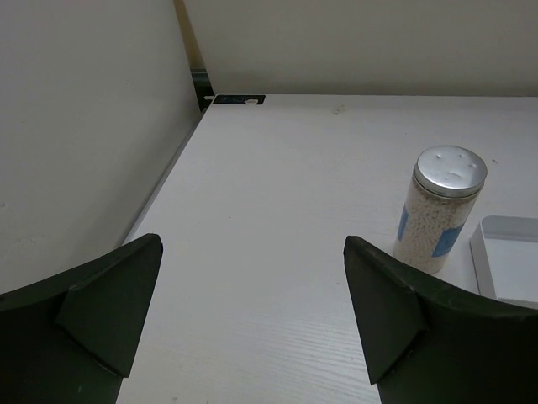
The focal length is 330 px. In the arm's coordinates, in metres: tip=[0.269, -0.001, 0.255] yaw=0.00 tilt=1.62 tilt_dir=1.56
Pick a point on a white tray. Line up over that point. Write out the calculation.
White tray: at (503, 240)
Spot straight below the gripper: (287, 384)
Gap right in the picture: about 0.268 m
Gap up in the picture: about 0.145 m
Picture right, in the arm's axes = (cos(yaw), sin(yaw)) = (cos(0.00), sin(0.00)) = (1.000, 0.000)
Picture up, in the arm's axes = (-sin(yaw), cos(yaw)) = (0.000, 1.000)
Move = gap right * picture right + gap up * picture up = 0.268 * (1.000, 0.000) + 0.145 * (0.000, 1.000) = (0.268, 0.145) m
Goal = tip + move = (0.269, -0.001) + (0.268, 0.145) = (0.537, 0.144) m
Distance to move = sqrt(0.268^2 + 0.145^2) = 0.305 m
Lined up before the move (within 0.02 m)? 0.305 >= 0.02, so no
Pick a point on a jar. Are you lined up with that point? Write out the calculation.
Jar: at (449, 172)
Spot straight below the gripper: (287, 384)
Gap right in the picture: about 0.158 m
Gap up in the picture: about 0.126 m
Picture right, in the arm's axes = (cos(yaw), sin(yaw)) = (cos(0.00), sin(0.00)) = (1.000, 0.000)
Picture up, in the arm's axes = (-sin(yaw), cos(yaw)) = (0.000, 1.000)
Move = gap right * picture right + gap up * picture up = 0.158 * (1.000, 0.000) + 0.126 * (0.000, 1.000) = (0.158, 0.126) m
Goal = tip + move = (0.269, -0.001) + (0.158, 0.126) = (0.427, 0.125) m
Distance to move = sqrt(0.158^2 + 0.126^2) = 0.202 m
Lined up (within 0.02 m)? 0.202 >= 0.02, so no
